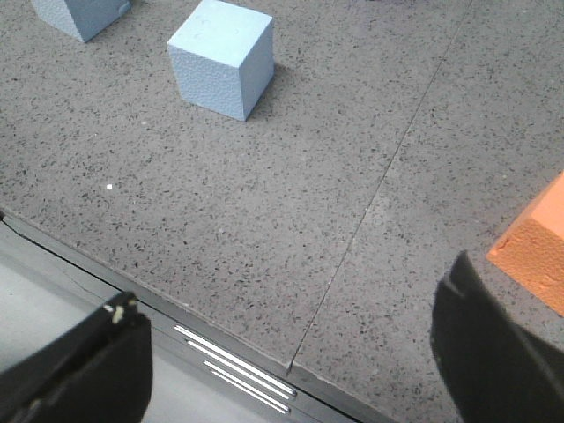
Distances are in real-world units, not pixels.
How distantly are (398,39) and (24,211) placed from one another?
0.347 metres

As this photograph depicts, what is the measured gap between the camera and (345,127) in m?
0.355

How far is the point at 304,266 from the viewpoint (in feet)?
0.965

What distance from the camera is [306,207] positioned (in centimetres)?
31.7

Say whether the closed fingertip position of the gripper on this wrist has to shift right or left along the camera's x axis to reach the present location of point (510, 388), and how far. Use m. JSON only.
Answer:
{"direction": "right", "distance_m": 0.039}

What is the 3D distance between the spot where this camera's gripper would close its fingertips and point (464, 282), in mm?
123

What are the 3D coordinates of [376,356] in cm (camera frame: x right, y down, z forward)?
(5.9, 9.4, 26.6)

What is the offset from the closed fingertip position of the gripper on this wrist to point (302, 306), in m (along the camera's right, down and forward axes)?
(0.012, 0.036, 0.164)

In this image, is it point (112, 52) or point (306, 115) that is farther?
point (112, 52)

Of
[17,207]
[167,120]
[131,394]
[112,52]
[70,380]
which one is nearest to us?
[70,380]

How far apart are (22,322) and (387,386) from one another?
102.2cm

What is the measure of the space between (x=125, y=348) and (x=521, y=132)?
0.354 metres

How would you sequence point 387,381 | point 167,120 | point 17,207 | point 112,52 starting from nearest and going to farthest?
point 387,381 < point 17,207 < point 167,120 < point 112,52

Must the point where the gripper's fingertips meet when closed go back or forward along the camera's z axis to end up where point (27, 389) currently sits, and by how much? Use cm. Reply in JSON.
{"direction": "back", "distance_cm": 4.5}

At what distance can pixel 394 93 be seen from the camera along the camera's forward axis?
0.374m

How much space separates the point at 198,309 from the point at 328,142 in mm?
163

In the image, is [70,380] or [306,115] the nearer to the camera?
[70,380]

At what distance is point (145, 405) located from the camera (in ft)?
0.374

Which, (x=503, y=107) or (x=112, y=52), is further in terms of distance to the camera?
(x=112, y=52)

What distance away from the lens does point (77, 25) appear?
0.384m

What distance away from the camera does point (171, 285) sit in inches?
11.30

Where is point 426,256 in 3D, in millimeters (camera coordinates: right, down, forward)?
(101, 38, 299)

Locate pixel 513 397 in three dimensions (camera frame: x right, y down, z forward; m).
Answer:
(0.042, 0.035, 0.079)

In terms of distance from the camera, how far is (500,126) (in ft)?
1.170

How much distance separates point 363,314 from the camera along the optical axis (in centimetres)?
27.8

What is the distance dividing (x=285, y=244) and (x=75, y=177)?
0.167 m
